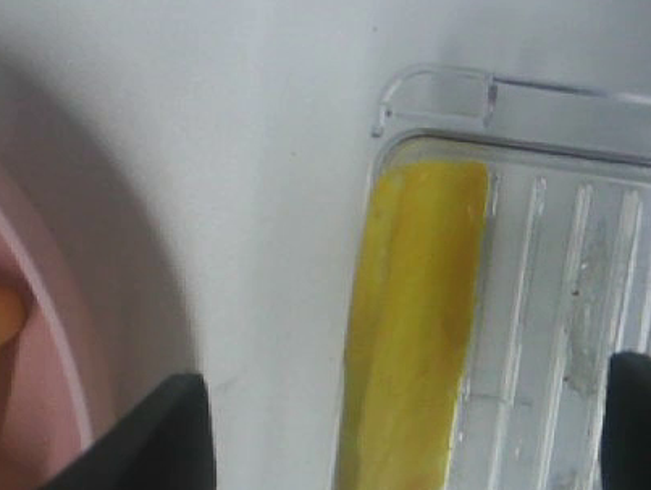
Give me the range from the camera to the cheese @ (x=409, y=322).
186mm
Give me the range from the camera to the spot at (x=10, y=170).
202mm
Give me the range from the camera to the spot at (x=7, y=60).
197mm
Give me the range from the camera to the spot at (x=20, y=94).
198mm
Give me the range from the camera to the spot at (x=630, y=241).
189mm
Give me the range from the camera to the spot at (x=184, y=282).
202mm
